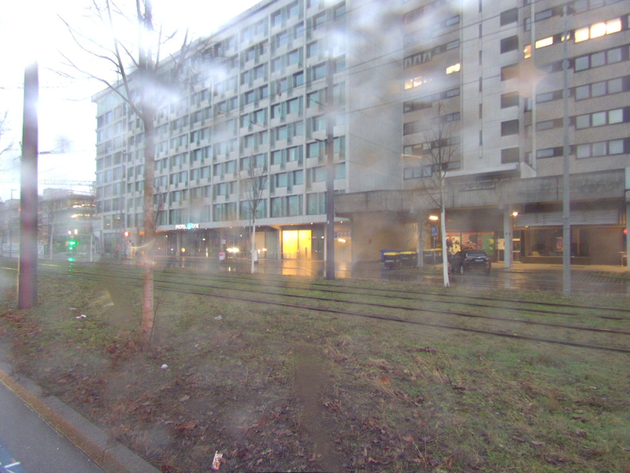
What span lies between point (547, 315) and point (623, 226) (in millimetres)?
30878

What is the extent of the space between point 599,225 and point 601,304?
28.3m

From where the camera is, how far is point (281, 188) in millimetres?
47313

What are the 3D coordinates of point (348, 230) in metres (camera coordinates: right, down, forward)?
(3.67, -0.63, 43.73)

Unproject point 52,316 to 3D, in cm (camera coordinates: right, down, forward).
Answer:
(-527, 157, 760)

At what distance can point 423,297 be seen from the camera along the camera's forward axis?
36.0 feet

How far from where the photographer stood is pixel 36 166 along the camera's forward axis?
27.1ft

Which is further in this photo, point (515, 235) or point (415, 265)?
point (515, 235)

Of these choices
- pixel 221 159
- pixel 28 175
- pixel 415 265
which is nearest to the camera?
pixel 28 175

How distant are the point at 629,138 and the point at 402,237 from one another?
23061mm

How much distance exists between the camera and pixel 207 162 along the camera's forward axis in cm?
5635

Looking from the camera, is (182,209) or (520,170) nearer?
(520,170)

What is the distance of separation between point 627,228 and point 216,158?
150ft

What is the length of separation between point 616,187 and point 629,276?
19.7 feet

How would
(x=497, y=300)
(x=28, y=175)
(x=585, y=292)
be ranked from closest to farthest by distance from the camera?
(x=28, y=175), (x=497, y=300), (x=585, y=292)

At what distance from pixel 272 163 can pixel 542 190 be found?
29542 mm

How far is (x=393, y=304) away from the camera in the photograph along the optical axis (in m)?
9.58

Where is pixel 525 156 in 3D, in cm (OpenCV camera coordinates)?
(2171, -806, 4202)

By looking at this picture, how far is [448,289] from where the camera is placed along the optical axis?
44.6 ft

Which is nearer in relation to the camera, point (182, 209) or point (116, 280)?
point (116, 280)

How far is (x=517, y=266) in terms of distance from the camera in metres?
33.5

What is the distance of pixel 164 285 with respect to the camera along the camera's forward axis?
533 inches

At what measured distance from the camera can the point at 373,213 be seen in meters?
42.4
